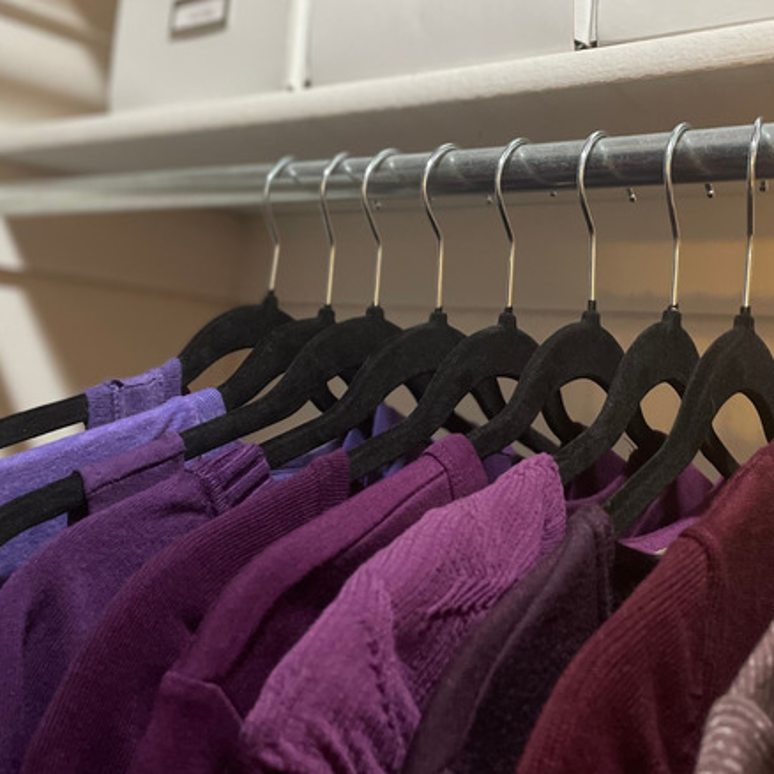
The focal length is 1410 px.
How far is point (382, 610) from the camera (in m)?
0.525
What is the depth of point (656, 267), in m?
0.879
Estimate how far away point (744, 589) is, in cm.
55.3
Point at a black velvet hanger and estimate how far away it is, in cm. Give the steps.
Position in the image: (711, 377)
Endpoints: (626, 532), (760, 119)
Apparent size = sqrt((760 - 626)^2 + (532 - 119)^2) = 434 px
Physical size: about 19.1 cm
Distance = focal length * physical size / apparent size = 1410 * 19.1 / 434 = 62.1 cm
